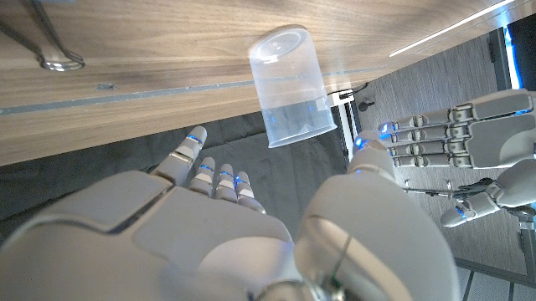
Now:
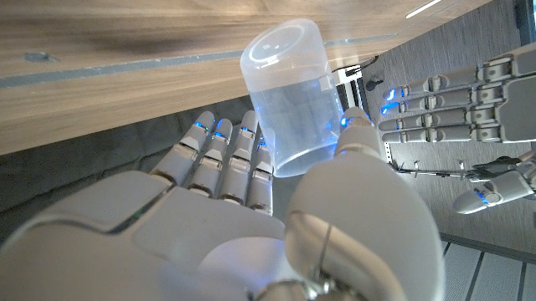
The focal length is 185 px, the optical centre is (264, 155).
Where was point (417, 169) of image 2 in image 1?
[408, 187]
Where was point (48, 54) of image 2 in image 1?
[113, 85]
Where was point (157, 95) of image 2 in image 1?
[175, 113]
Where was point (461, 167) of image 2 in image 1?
[449, 187]
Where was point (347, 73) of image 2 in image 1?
[340, 97]
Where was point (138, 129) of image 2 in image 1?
[148, 140]
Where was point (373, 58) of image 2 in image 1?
[364, 84]
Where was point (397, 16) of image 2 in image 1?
[382, 55]
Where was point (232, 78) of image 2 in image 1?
[240, 99]
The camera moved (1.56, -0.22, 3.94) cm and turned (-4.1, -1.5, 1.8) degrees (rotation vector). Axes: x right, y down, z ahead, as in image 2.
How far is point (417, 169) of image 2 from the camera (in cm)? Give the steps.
Same point in image 1: (408, 187)
Lens distortion: small
With the camera's turn undone = (408, 187) rotated by (4.1, 1.5, -1.8) degrees = (415, 169)
Disparity in x = 415 − 417 = -2 px, too small to triangulate
Depth by eye ≈ 156.7 cm
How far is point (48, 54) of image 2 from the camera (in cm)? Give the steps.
Same point in image 1: (113, 85)
Lens distortion: small, but non-square pixels can throw off triangulation
Depth by eye ≈ 13.2 cm
